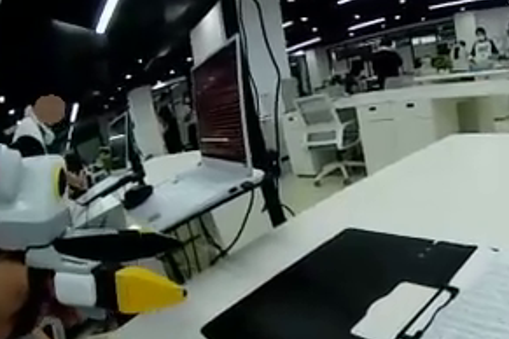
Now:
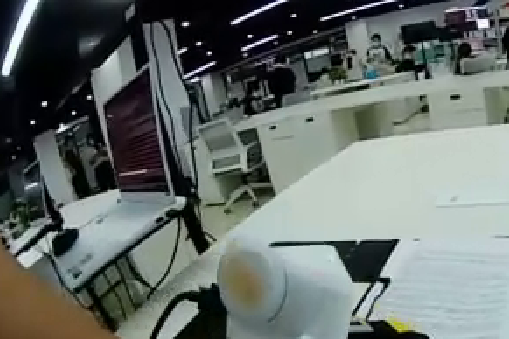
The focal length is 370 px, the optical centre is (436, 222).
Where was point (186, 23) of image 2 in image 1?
out of view
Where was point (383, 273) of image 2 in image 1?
[453, 281]
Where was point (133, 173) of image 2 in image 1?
[215, 140]
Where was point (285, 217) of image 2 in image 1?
[365, 205]
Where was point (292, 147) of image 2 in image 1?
[390, 130]
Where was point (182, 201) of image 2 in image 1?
[260, 175]
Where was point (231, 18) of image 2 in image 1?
out of view
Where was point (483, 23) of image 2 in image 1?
out of view
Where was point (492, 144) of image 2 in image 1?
out of view
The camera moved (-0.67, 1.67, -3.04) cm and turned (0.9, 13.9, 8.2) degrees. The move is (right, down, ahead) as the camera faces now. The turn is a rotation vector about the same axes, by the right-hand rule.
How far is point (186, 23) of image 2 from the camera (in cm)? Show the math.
In image 1: out of view, so can't triangulate
Depth ≈ 404.4 cm
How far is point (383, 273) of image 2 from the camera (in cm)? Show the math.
In image 1: (453, 281)
Lens distortion: small
Corrected for the turn = (453, 281) rotated by (-0.9, -13.9, -8.2) degrees = (371, 291)
Shift in y = 291 − 273 = 18 px
Pixels from centre = 291 − 222 = 69 px
Depth = (focal length × move down − pixels from centre × move ahead) / shift = (370 × 1.67 − 69 × (-3.04)) / 18 = (617.9 − (-209.76)) / 18 = 827.66 / 18 = 46.0 cm
